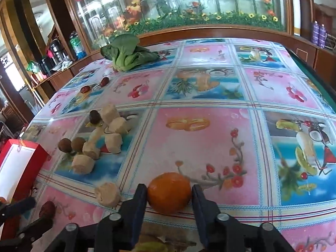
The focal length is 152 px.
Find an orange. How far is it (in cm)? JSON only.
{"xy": [169, 193], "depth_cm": 10.4}
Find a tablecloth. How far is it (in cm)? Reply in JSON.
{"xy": [195, 140], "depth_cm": 16.6}
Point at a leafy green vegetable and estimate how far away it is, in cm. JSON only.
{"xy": [126, 52], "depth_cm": 31.9}
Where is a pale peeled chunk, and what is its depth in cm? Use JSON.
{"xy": [108, 194], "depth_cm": 13.1}
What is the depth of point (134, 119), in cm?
21.3
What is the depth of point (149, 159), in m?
0.164
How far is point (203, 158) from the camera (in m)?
0.150
